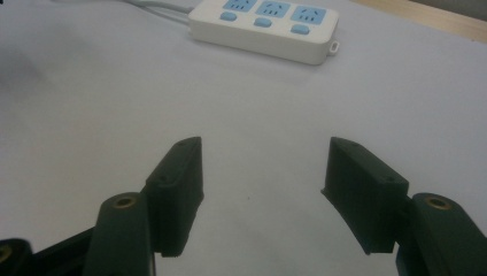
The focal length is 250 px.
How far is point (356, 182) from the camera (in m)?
0.08
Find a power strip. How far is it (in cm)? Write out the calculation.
Pixel: (283, 30)
Edges: (188, 16), (332, 38)
Size in the image = sqrt((332 - 188)^2 + (38 - 16)^2) = 146 px
Actual size ≈ 16.5 cm
Depth = focal length * actual size / size in the image = 250 * 16.5 / 146 = 28.3 cm
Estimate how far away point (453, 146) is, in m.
0.20
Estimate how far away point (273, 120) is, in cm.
23.0
